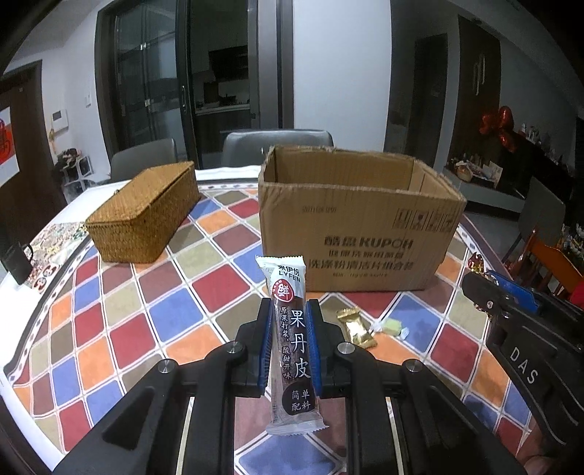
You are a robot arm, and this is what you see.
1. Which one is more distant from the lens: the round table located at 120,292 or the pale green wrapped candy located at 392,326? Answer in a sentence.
Depth comparison of the round table located at 120,292 and the pale green wrapped candy located at 392,326: the farther is the round table.
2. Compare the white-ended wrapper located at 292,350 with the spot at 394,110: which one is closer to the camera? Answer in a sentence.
Of the two, the white-ended wrapper located at 292,350 and the spot at 394,110, the one nearest the camera is the white-ended wrapper located at 292,350.
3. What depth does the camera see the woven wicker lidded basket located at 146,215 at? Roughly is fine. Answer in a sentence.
Along the camera's viewing axis, the woven wicker lidded basket located at 146,215 is 12 inches out.
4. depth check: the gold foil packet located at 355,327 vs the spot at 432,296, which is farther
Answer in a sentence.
In this photo, of the gold foil packet located at 355,327 and the spot at 432,296, the more distant one is the spot at 432,296.
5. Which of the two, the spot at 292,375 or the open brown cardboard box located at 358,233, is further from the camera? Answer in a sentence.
Comparing the open brown cardboard box located at 358,233 and the spot at 292,375, the more distant object is the open brown cardboard box located at 358,233.
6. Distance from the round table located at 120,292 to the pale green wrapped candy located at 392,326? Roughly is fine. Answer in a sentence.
From the pale green wrapped candy located at 392,326 to the round table located at 120,292 it is 16 inches.
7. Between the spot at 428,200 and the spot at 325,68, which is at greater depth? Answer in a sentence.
Between the spot at 428,200 and the spot at 325,68, the object deeper in the scene is the spot at 325,68.
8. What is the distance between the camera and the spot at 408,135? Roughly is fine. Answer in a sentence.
Seen from the camera, the spot at 408,135 lies at a depth of 112 inches.
